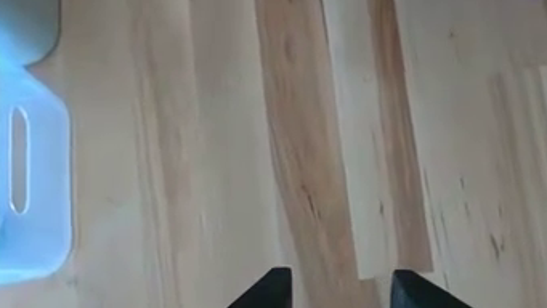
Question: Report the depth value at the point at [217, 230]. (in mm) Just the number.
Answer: 324

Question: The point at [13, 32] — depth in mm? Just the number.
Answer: 324

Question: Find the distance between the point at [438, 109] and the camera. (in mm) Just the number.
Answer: 316

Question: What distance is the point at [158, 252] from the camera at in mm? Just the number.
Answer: 328

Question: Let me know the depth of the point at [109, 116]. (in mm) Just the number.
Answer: 355

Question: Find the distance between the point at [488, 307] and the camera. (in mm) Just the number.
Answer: 286

